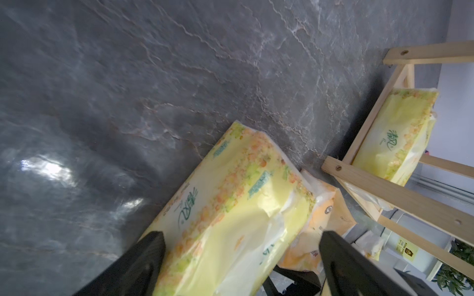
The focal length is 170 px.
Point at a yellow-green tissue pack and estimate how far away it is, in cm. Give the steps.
Position in the image: (390, 152)
Opposite edges: (378, 176), (423, 89)
Span in the image = √((423 - 378)² + (176 - 89)²) = 98 px
Real span ≈ 10.3 cm
Depth = focal length × real span / span in the image = 170 × 10.3 / 98 = 17.9 cm
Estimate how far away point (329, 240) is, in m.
0.086
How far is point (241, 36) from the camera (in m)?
0.114
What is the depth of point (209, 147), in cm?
12.7
